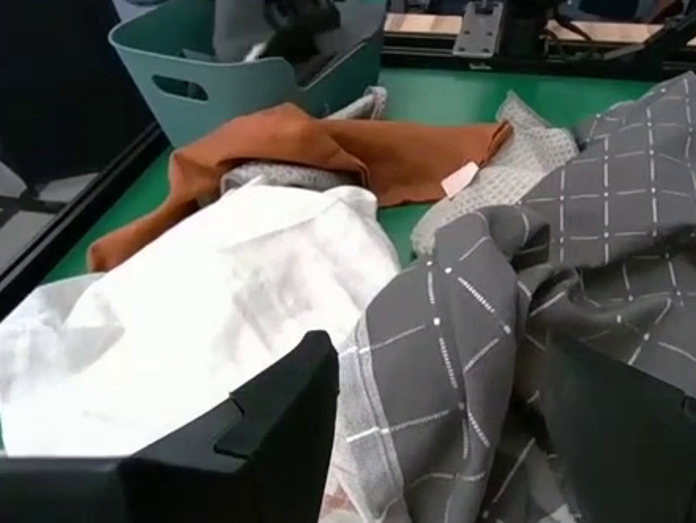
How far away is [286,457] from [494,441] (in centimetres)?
13.4

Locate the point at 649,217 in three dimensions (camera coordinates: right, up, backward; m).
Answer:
(0.200, 0.029, -0.323)

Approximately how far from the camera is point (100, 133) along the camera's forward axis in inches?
76.82

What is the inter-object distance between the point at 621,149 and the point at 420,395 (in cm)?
28.4

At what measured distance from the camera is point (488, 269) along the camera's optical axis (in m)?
0.193

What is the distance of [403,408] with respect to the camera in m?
0.190

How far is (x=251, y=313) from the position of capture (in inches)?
10.97

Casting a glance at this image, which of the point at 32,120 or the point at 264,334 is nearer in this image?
the point at 264,334

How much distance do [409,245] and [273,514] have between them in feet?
1.166

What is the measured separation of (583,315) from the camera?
203 mm

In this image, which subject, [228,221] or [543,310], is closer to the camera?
[543,310]

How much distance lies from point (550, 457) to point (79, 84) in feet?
6.632

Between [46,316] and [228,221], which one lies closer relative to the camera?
[46,316]

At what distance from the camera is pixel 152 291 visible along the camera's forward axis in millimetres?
285

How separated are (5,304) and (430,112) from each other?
1.439 feet

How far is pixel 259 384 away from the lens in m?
0.079

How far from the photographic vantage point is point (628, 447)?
68 millimetres

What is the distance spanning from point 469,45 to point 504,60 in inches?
2.14

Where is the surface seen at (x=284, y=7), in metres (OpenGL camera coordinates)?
(-0.055, 0.223, -0.457)

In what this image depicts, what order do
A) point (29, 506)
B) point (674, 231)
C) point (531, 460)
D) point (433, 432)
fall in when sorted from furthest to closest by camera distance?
point (674, 231)
point (531, 460)
point (433, 432)
point (29, 506)

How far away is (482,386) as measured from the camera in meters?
0.178

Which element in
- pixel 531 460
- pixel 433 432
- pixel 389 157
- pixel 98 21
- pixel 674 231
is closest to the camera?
pixel 433 432

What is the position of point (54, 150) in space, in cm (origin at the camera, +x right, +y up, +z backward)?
(-108.4, 40.9, -198.5)
